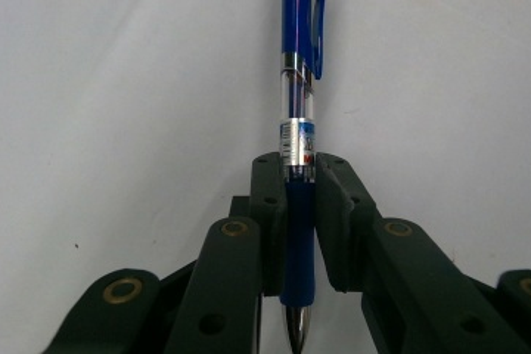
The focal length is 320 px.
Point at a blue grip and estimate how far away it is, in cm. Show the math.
Pixel: (295, 297)
Endpoints: (297, 306), (303, 184)
Size in pixels = √((303 − 297)² + (306 − 184)²) = 122 px
Actual size ≈ 3.9 cm
Depth = focal length × actual size / size in pixels = 320 × 3.9 / 122 = 10.2 cm
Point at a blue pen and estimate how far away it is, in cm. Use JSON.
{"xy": [307, 64], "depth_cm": 10.2}
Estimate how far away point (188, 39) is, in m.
0.119
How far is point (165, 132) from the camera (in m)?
0.117
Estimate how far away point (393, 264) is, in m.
0.063
